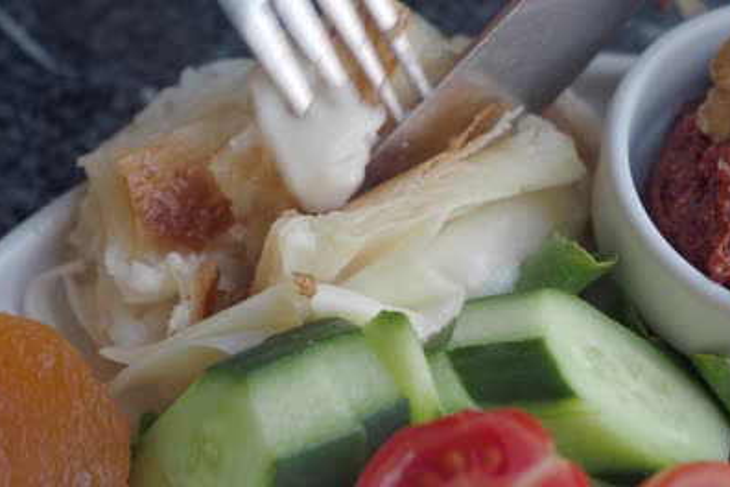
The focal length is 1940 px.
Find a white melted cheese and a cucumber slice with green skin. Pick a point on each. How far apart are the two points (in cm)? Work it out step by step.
White melted cheese: at (317, 142), depth ≈ 30.0 cm
Cucumber slice with green skin: at (585, 382), depth ≈ 27.6 cm
Gap across the image ≈ 5.2 cm
Depth gap = 30.0 - 27.6 = 2.4 cm
Total distance = sqrt(gap across the image^2 + depth gap^2) = sqrt(5.2^2 + 2.4^2) = 5.7 cm
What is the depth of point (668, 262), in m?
0.288
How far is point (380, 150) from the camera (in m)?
0.313
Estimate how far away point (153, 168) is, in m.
0.309
